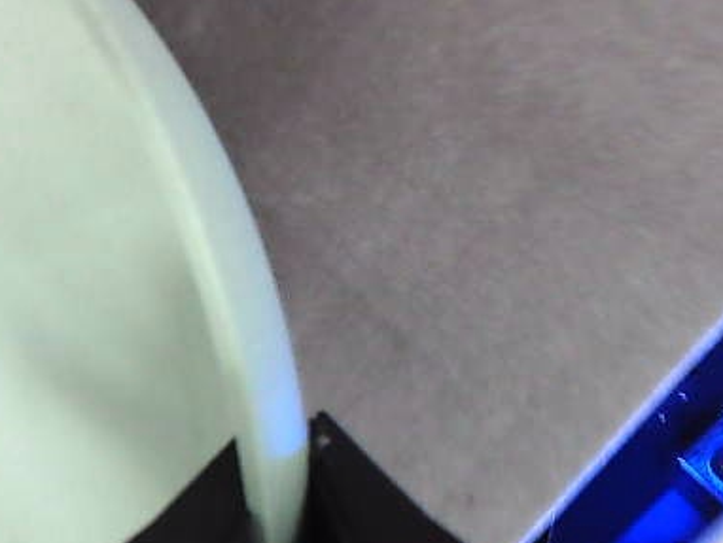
In camera coordinates, point <542, 407> has a depth of 13.1 inches.
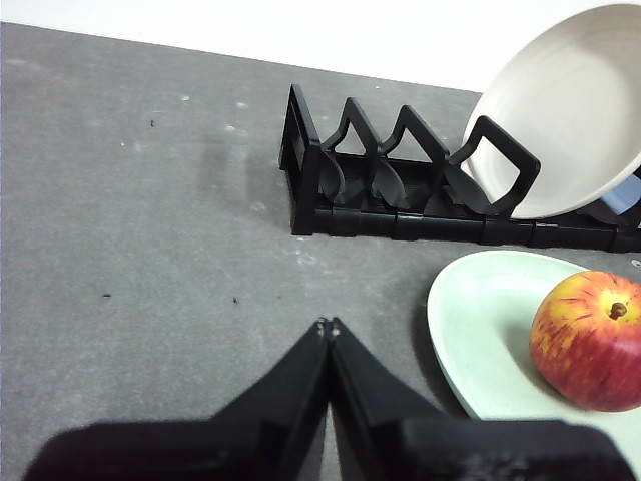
In camera coordinates, the plate located at <482, 332> has a depth of 11.8 inches.
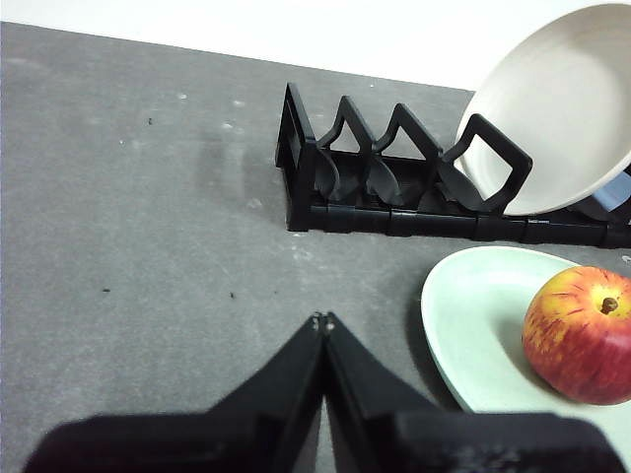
In camera coordinates, the plate located at <473, 324> has a depth of 11.8 inches.
